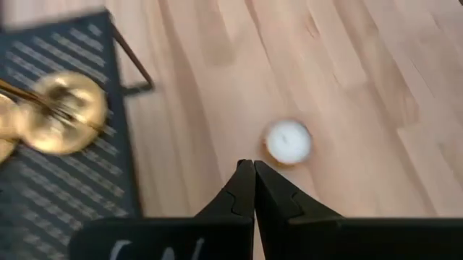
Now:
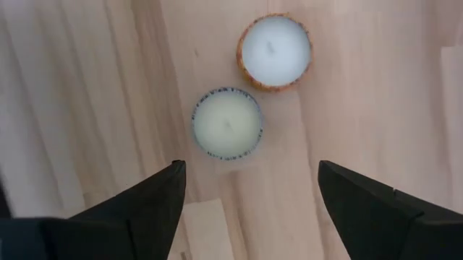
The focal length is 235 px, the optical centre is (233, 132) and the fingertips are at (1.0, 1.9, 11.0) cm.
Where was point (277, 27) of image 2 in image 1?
[287, 126]
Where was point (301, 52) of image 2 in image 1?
[304, 139]
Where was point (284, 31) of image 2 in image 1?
[292, 128]
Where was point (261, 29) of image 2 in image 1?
[277, 129]
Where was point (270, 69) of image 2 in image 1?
[287, 152]
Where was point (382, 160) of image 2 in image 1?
[379, 206]
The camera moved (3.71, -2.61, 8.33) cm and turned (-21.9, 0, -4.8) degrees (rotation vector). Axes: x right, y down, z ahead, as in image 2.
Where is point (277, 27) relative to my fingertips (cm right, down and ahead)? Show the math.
Match in image 1: (287, 126)
Lens distortion: small
Corrected for the turn = (287, 126) rotated by (21.9, 0, 4.8) degrees = (296, 36)
Shift in x = 296 − 277 = 19 px
Pixels from centre = 296 − 233 = 63 px
Depth = (focal length × move right − pixels from centre × move ahead) ÷ shift = (235 × 3.71 − 63 × 8.33) ÷ 19 = (871.85 − 524.79) ÷ 19 = 347.06 ÷ 19 = 18.3 cm
Right of the camera = (x − centre x) × depth ÷ focal length = (277 − 233) × 18.3 ÷ 235 = 3.4 cm
Down from the camera = (y − centre y) × depth ÷ focal length = (27 − 132) × 18.3 ÷ 235 = -8.2 cm
Offset = (right, down, depth) − fingertips = (3.4, -8.2, 18.3) − (1.0, 1.9, 11.0) = (2.4, -10.1, 7.3) cm
Would the fingertips close on that exact spot? no
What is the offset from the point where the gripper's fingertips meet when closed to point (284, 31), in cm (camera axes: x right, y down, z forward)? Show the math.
Match in image 1: (292, 128)
Lens distortion: small
Corrected for the turn = (292, 128) rotated by (21.9, 0, 4.8) degrees = (301, 39)
Shift in x = 301 − 284 = 17 px
Pixels from centre = 301 − 233 = 68 px
Depth = (focal length × move right − pixels from centre × move ahead) ÷ shift = (235 × 3.71 − 68 × 8.33) ÷ 17 = (871.85 − 566.44) ÷ 17 = 305.41 ÷ 17 = 18.0 cm
Right of the camera = (x − centre x) × depth ÷ focal length = (284 − 233) × 18.0 ÷ 235 = 3.9 cm
Down from the camera = (y − centre y) × depth ÷ focal length = (31 − 132) × 18.0 ÷ 235 = -7.7 cm
Offset = (right, down, depth) − fingertips = (3.9, -7.7, 18.0) − (1.0, 1.9, 11.0) = (2.9, -9.6, 7.0) cm
Would the fingertips close on that exact spot? no
